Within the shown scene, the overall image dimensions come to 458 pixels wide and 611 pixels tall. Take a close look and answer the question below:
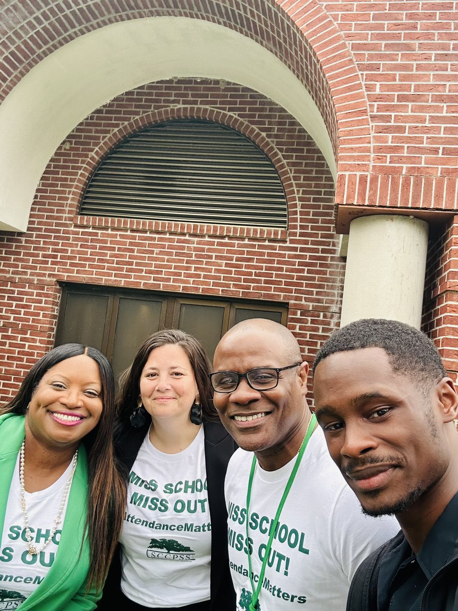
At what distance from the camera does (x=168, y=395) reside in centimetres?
232

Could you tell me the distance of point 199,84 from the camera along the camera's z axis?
6.20m

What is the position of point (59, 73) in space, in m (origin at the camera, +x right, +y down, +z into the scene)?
(-1.84, -2.52, 5.68)

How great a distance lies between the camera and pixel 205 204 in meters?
6.07

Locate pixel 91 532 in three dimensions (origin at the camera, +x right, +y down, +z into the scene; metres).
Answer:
(-0.56, 0.93, 2.14)

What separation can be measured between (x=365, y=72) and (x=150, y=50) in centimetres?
277

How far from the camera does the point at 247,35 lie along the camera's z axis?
16.7 ft

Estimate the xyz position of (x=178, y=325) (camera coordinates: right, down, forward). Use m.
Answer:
(-0.58, 0.23, 5.98)

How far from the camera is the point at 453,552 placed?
3.51 feet

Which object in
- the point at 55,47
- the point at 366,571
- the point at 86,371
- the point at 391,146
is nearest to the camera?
the point at 366,571

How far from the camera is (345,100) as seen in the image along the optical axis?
4031 millimetres

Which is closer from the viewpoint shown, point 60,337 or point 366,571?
point 366,571

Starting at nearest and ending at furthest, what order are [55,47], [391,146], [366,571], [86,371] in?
[366,571] → [86,371] → [391,146] → [55,47]

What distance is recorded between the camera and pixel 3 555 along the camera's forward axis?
2.03 metres

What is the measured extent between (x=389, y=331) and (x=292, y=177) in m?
4.83

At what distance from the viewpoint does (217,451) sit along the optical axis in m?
2.31

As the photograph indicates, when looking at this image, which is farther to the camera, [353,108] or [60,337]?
[60,337]

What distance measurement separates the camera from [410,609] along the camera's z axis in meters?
1.09

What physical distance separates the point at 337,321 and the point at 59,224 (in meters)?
3.44

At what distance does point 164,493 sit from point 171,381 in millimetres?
475

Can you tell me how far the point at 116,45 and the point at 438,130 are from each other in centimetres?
361

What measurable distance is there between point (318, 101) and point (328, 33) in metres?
0.68

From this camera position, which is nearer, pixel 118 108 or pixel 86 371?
pixel 86 371
